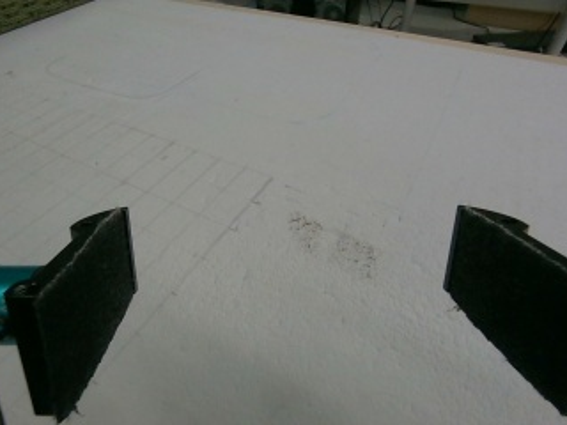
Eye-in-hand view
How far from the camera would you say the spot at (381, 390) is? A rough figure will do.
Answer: 15 cm
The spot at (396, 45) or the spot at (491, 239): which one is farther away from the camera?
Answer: the spot at (396, 45)
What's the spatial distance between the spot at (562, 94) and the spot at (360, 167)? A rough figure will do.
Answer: 19 cm
